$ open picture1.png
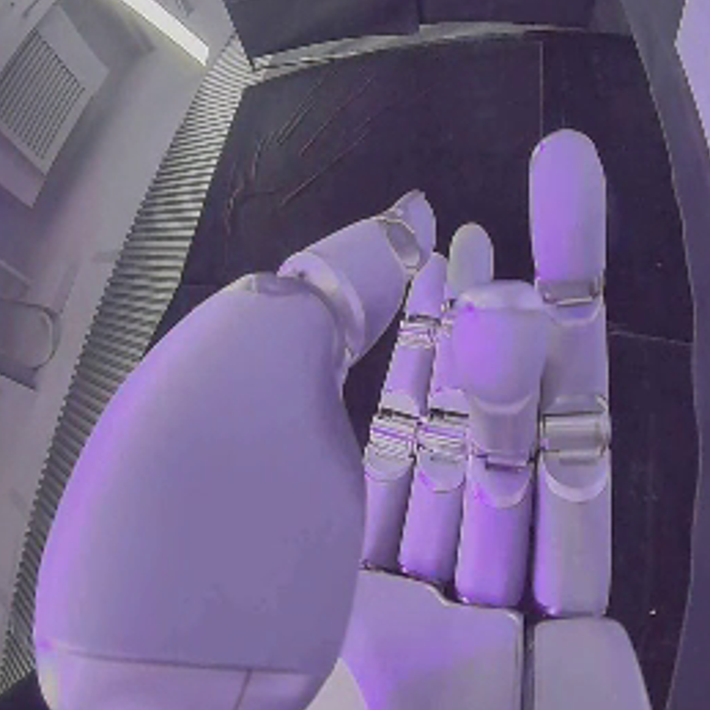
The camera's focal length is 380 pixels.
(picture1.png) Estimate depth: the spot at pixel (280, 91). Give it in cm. 124.0
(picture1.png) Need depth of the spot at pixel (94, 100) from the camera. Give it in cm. 145.4
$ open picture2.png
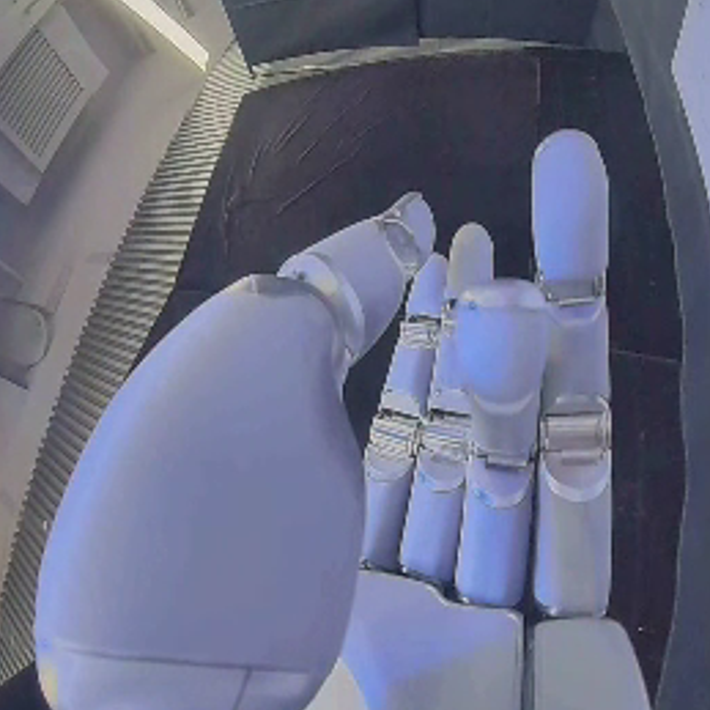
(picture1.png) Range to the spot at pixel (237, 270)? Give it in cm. 100.7
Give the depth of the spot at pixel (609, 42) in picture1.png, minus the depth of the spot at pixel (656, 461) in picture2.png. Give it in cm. 28.1
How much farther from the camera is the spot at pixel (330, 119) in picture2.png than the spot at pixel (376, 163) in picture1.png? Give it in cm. 14.7
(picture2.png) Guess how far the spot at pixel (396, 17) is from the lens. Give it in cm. 104.2
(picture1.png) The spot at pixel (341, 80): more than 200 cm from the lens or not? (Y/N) N
